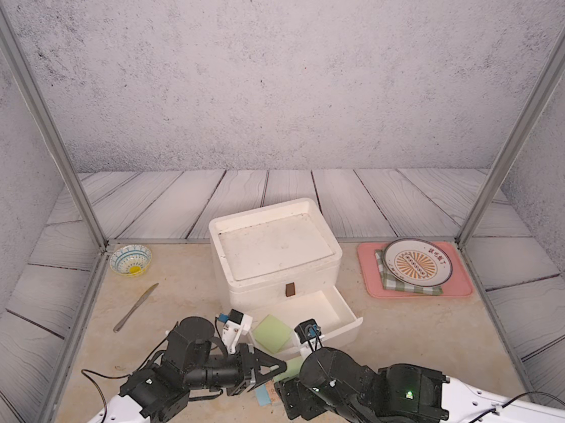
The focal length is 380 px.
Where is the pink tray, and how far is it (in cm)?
(459, 284), 111.2 cm
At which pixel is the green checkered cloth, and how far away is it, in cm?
(389, 282), 110.4 cm
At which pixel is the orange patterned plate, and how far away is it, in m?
(420, 262), 1.160 m
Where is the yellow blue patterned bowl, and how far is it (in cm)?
(129, 260), 117.0 cm
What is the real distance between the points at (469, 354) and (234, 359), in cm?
66.4
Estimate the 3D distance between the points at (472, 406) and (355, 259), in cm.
76.7
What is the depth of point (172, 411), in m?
0.56
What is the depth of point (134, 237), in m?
1.27
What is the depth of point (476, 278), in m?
1.20
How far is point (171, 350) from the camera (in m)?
0.58
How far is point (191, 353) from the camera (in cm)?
57.8
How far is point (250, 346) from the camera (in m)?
0.66
